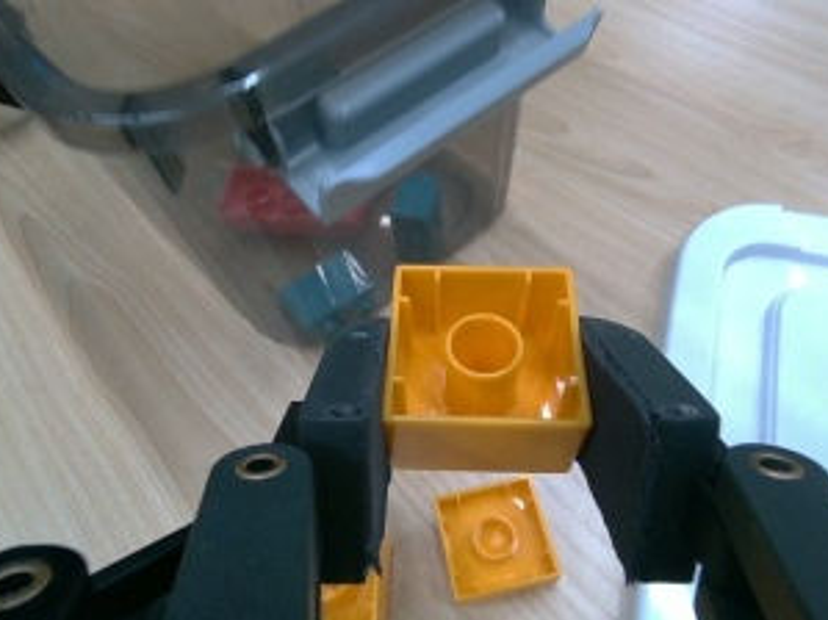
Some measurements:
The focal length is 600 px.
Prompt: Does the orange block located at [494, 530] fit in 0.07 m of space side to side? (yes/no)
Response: yes

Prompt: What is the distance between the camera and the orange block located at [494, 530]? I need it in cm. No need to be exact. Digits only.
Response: 18

